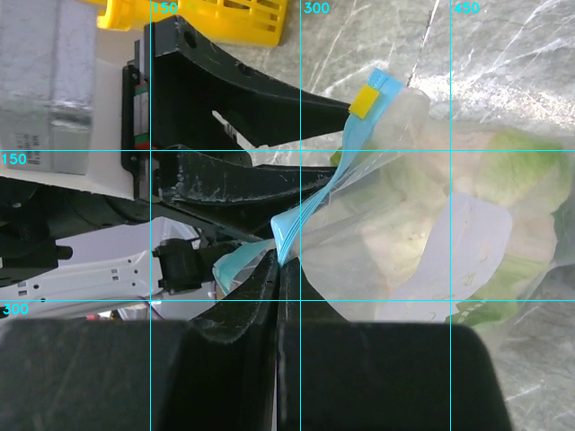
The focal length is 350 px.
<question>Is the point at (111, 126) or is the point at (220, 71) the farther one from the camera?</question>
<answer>point at (220, 71)</answer>
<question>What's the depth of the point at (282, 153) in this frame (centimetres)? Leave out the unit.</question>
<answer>53.6</answer>
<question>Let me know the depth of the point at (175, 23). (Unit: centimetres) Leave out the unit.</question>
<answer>15.0</answer>
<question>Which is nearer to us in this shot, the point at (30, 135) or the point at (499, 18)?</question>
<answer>point at (30, 135)</answer>
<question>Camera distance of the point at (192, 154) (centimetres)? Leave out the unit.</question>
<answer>14.2</answer>
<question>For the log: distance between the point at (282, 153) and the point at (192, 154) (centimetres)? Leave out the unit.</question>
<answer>40.0</answer>
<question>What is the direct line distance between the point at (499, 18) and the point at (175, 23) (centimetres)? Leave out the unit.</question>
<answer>29.5</answer>
